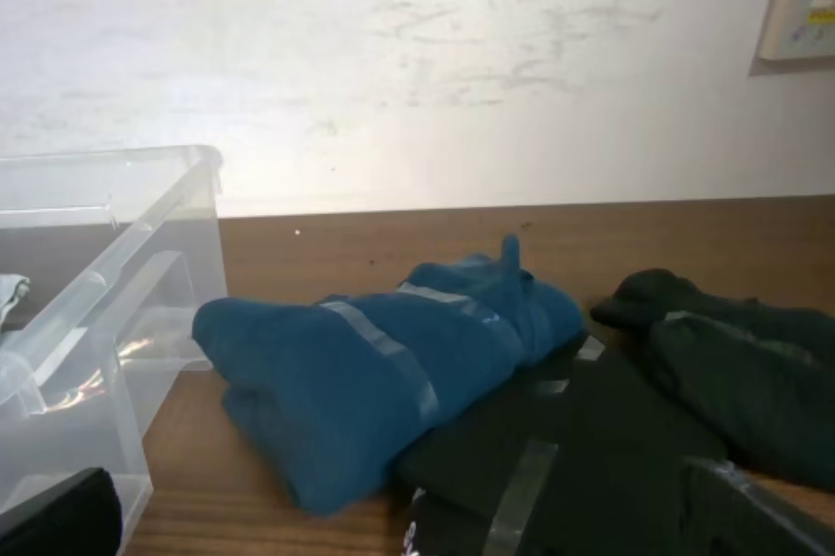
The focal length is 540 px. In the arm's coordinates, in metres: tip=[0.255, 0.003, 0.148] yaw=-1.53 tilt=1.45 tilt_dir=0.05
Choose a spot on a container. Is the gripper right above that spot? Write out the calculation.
Container: pixel (89, 222)
Where the gripper would land: below the image
Gap right in the image ≈ -0.212 m
Gap up in the image ≈ 0.295 m
Image right, in the arm's axes = (cos(yaw), sin(yaw)) = (cos(-1.53), sin(-1.53)) = (0.041, -0.999)
Image up, in the arm's axes = (-sin(yaw), cos(yaw)) = (0.999, 0.041)
Move = gap right × image right + gap up × image up = -0.212 × (0.041, -0.999) + 0.295 × (0.999, 0.041) = (0.286, 0.224) m
Target = tip + move = (0.255, 0.003) + (0.286, 0.224) = (0.541, 0.227) m
Distance to move = √(0.286² + 0.224²) = 0.363 m
Lined up (within 0.02 m)? 0.363 ≥ 0.02, so no
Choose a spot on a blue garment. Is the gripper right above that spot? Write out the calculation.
Blue garment: pixel (356, 369)
Where the gripper would land: below the image
Gap right in the image ≈ -0.015 m
Gap up in the image ≈ 0.144 m
Image right, in the arm's axes = (cos(yaw), sin(yaw)) = (cos(-1.53), sin(-1.53)) = (0.041, -0.999)
Image up, in the arm's axes = (-sin(yaw), cos(yaw)) = (0.999, 0.041)
Move = gap right × image right + gap up × image up = -0.015 × (0.041, -0.999) + 0.144 × (0.999, 0.041) = (0.143, 0.021) m
Target = tip + move = (0.255, 0.003) + (0.143, 0.021) = (0.398, 0.024) m
Distance to move = √(0.143² + 0.021²) = 0.145 m
Lined up (within 0.02 m)? 0.145 ≥ 0.02, so no
